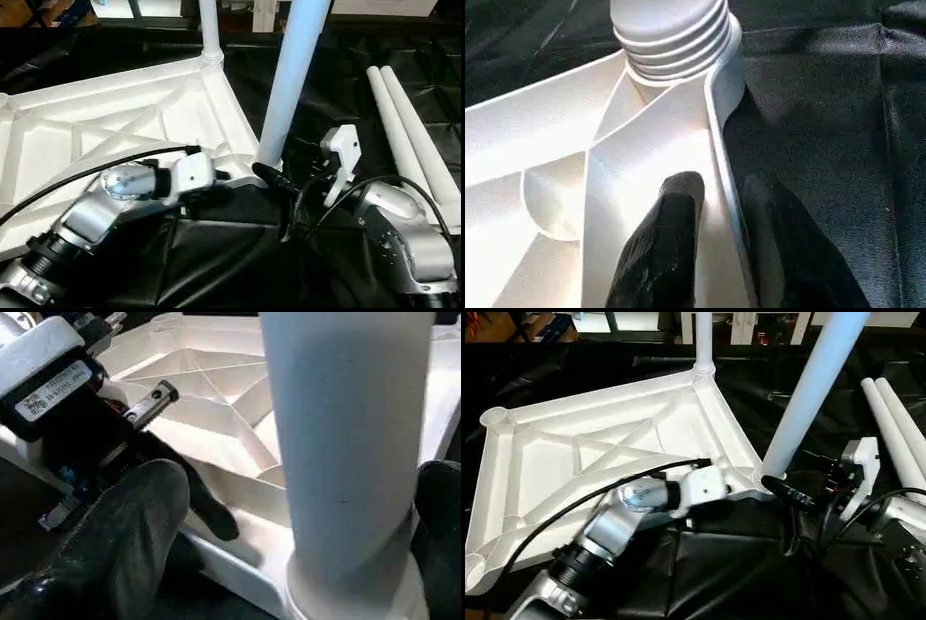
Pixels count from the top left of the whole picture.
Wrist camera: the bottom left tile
Q: Can you tell how far the white sticker at [48, 393] is from the camera? Give it in cm.
A: 18.0
Q: how big is the white sticker at [48, 393] lengthwise
Give it in cm.
A: 4.2
